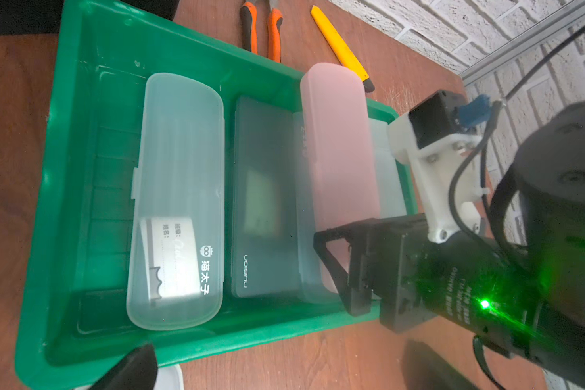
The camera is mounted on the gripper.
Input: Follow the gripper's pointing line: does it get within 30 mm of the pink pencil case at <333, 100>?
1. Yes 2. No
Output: 2. No
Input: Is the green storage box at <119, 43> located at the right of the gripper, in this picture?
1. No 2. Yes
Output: 1. No
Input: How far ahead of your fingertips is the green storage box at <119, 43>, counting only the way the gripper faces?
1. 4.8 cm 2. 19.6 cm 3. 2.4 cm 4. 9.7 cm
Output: 2. 19.6 cm
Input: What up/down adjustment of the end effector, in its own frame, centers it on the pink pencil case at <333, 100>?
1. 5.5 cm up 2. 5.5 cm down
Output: 1. 5.5 cm up
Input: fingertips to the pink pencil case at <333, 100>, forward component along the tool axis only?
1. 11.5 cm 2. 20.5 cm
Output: 2. 20.5 cm
